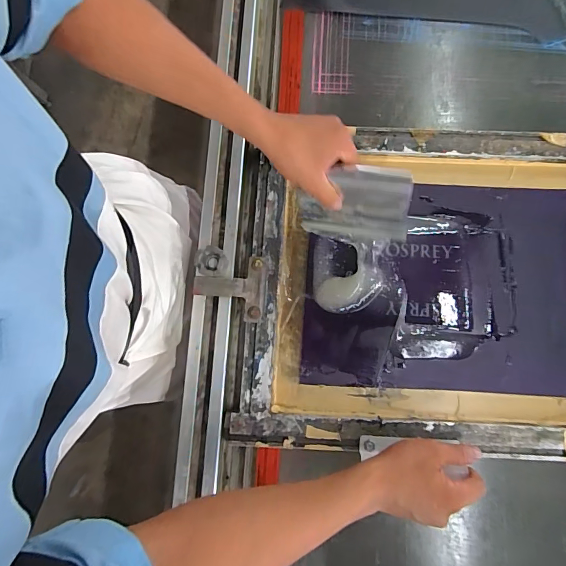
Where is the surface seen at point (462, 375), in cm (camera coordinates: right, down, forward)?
(23.7, 11.9, 48.7)

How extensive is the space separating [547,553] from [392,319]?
0.324 metres

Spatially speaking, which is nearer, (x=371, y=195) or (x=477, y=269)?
(x=371, y=195)

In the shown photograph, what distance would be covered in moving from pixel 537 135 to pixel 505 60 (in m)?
0.144

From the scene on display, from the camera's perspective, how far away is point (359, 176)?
0.413 m

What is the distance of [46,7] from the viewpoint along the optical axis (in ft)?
0.928

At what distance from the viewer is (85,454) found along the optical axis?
51.01 inches

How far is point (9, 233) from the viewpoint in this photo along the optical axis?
0.235 meters

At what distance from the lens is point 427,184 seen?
51.9 centimetres

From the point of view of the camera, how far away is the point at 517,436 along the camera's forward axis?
17.59 inches

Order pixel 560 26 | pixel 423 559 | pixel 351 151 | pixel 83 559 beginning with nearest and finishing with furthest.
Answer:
pixel 83 559
pixel 351 151
pixel 423 559
pixel 560 26

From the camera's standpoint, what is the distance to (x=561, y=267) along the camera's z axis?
47.7cm

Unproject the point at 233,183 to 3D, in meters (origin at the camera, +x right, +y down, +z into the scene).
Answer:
(-0.065, -0.141, 0.531)

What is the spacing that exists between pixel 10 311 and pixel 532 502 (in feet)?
1.839

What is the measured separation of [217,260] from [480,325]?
35.7cm

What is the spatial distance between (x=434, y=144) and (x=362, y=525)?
0.504 m

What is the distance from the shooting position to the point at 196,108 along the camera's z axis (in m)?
0.376

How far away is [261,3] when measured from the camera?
578 millimetres

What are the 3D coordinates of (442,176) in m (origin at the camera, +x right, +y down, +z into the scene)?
(0.231, -0.155, 0.516)

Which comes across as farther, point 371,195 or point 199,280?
point 199,280

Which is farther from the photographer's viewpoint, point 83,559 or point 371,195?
point 371,195

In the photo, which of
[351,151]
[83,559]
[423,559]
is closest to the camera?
[83,559]

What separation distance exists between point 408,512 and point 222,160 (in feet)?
1.611
